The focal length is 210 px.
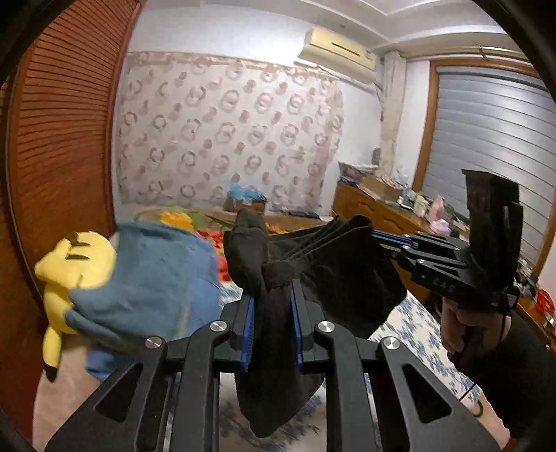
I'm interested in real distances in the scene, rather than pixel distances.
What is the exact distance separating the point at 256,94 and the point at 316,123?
0.669m

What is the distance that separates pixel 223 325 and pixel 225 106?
2.042m

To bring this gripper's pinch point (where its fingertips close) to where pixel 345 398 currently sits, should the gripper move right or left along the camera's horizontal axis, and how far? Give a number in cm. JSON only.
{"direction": "right", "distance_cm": 2.0}

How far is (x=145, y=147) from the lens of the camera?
64.43 inches

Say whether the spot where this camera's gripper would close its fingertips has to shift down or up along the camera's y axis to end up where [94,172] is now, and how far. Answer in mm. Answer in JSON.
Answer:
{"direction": "up", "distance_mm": 326}

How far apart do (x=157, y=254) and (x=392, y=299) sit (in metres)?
0.288

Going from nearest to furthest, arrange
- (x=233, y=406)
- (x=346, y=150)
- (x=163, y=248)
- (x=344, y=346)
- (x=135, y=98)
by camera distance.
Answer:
(x=344, y=346)
(x=233, y=406)
(x=163, y=248)
(x=135, y=98)
(x=346, y=150)

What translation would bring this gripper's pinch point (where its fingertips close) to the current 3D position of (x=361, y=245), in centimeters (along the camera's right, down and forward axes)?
(8.0, -2.4, 5.4)

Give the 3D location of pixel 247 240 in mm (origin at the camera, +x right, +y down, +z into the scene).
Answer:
(-13, 3, 113)

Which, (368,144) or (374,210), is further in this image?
(368,144)

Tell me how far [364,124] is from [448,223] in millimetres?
1456

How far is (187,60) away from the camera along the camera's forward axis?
136.8cm

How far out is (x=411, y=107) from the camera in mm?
1590

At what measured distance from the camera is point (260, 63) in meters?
1.553

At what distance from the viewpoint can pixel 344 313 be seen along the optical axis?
0.175 m

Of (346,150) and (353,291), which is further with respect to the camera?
(346,150)

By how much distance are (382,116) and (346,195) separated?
3.436 feet

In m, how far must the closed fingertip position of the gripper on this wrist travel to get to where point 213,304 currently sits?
0.165

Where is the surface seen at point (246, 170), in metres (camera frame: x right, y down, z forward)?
(-0.254, -0.606, 2.004)

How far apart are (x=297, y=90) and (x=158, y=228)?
205.0 centimetres

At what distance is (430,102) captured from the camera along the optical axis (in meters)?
1.343

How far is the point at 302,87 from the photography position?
1746 millimetres

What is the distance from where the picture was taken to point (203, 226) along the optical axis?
1220 millimetres

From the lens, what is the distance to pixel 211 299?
0.267 meters

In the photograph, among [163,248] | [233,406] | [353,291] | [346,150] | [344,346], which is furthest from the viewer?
[346,150]

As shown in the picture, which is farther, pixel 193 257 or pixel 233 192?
pixel 233 192

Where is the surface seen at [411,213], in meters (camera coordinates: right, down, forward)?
(1.208, -0.179, 1.585)
